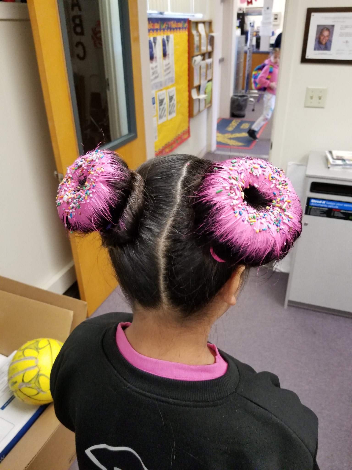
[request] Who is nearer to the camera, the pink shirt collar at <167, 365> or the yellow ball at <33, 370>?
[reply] the pink shirt collar
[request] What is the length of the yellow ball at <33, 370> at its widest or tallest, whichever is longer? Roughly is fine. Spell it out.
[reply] fourteen centimetres
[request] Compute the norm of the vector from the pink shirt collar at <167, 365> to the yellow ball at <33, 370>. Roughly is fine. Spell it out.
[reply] forty-two centimetres
